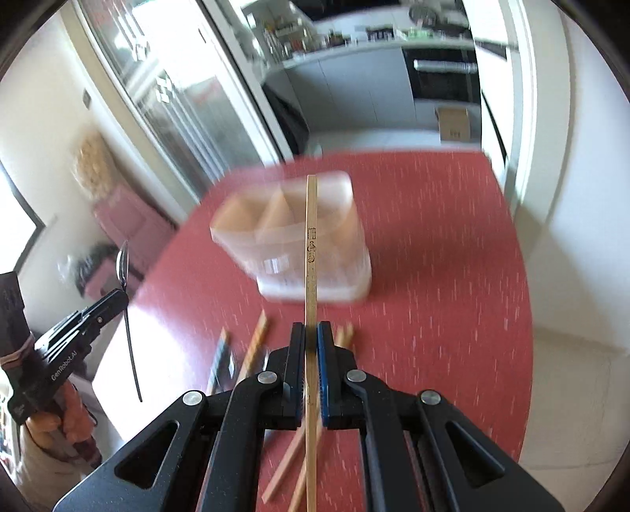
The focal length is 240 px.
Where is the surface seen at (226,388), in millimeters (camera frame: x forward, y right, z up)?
(267, -103, -151)

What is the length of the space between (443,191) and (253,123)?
490 mm

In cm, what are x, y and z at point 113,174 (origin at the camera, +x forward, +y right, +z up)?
(105.5, -121.7, 59.1)

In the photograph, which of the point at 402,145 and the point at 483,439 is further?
the point at 402,145

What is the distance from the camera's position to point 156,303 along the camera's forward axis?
424 mm

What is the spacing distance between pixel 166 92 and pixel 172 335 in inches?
29.38

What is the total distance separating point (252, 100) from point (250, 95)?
0.018m

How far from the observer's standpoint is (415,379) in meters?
0.206

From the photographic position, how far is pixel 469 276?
0.246 m

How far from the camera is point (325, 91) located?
1609 millimetres

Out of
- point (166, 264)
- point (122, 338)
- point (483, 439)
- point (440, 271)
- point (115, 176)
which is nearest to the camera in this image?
point (483, 439)

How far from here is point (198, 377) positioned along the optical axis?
28.9cm

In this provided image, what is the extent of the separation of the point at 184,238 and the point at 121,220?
3.444 ft

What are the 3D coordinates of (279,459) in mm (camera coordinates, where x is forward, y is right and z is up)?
(195, -30, -200)

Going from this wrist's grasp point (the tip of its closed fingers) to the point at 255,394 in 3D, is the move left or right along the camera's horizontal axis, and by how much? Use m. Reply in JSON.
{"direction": "left", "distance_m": 0.017}

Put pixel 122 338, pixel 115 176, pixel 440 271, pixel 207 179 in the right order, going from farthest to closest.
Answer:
pixel 115 176
pixel 207 179
pixel 122 338
pixel 440 271

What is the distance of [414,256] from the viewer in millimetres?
292

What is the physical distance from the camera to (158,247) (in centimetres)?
136.9

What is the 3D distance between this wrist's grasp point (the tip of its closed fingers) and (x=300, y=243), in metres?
0.120

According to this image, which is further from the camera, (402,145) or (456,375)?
(402,145)

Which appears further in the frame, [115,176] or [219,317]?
[115,176]

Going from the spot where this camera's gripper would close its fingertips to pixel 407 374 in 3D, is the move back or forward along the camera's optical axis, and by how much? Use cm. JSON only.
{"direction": "forward", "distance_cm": 8.3}

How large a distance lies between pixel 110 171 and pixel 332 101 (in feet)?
5.754

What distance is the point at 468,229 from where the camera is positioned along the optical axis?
283mm

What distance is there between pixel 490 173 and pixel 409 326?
337 mm

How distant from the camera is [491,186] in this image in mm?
310

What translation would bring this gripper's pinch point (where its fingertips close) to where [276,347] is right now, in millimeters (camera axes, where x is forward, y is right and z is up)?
(154, -40, -58)
